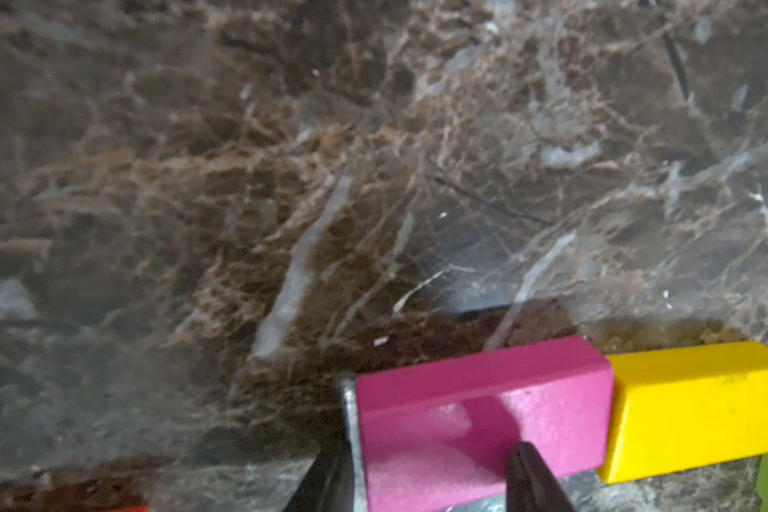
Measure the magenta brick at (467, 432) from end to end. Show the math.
Real size ~ 5.9 cm
Opposite edges: (362, 452), (610, 406)
Apparent size = sqrt((610 - 362)**2 + (452 - 406)**2) = 252 px
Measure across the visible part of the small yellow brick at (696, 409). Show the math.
Real size ~ 3.2 cm
Opposite edges: (690, 347), (703, 465)
Apparent size = sqrt((703 - 690)**2 + (465 - 347)**2) = 119 px
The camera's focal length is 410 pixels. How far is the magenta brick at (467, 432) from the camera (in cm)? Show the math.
Distance from the camera = focal length * real size / apparent size = 410 * 5.9 / 252 = 9.6 cm
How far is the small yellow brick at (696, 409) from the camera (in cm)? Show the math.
Distance from the camera = focal length * real size / apparent size = 410 * 3.2 / 119 = 11.0 cm
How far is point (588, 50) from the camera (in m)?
0.09
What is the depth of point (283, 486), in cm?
10.0
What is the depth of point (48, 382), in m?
0.08
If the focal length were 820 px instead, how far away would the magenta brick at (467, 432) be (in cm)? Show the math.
Distance from the camera = focal length * real size / apparent size = 820 * 5.9 / 252 = 19.2 cm
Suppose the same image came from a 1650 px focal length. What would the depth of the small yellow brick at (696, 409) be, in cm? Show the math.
Distance from the camera = focal length * real size / apparent size = 1650 * 3.2 / 119 = 44.4 cm
